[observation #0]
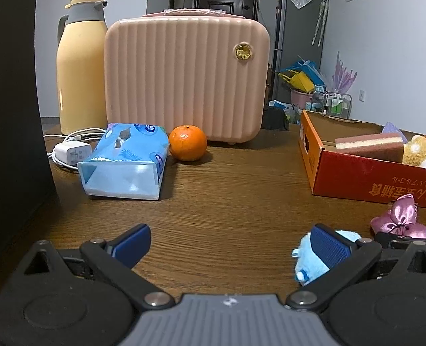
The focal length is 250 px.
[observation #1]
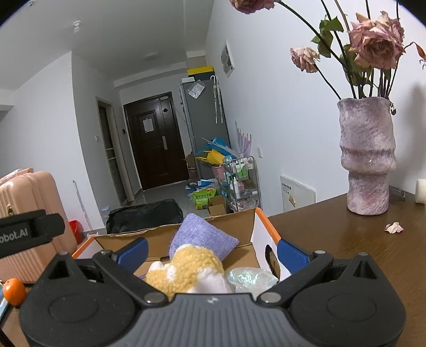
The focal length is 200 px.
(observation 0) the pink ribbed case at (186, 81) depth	40.3 cm
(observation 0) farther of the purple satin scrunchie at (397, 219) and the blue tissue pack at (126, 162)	The blue tissue pack
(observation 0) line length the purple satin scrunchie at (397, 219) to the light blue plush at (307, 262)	12.5 cm
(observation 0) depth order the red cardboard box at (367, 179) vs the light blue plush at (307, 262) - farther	The red cardboard box
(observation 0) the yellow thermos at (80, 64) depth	41.3 cm
